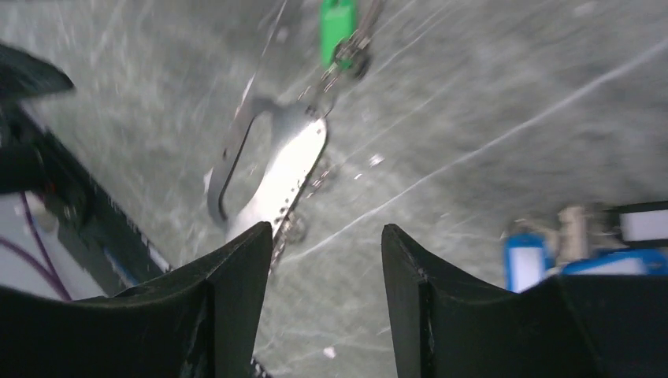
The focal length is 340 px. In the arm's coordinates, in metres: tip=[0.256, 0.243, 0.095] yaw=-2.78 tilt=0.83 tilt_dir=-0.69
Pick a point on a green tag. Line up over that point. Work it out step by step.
Green tag: pixel (332, 35)
Spot straight below the gripper: (395, 196)
Offset right in the image ~ -0.042 m
Offset up in the image ~ 0.104 m
Image right, in the arm's axes = (cos(yaw), sin(yaw)) = (cos(-2.78), sin(-2.78)) = (-0.935, -0.354)
Image up, in the arm's axes = (-sin(yaw), cos(yaw)) = (0.354, -0.935)
Move = offset right * image right + offset up * image up = -0.042 * (-0.935, -0.354) + 0.104 * (0.354, -0.935) = (0.076, -0.082) m
Target = tip + move = (0.256, 0.243) + (0.076, -0.082) = (0.332, 0.161) m
Distance to move = sqrt(0.076**2 + (-0.082)**2) = 0.112 m
Lined up before moving (within 0.02 m)? 0.112 >= 0.02, so no
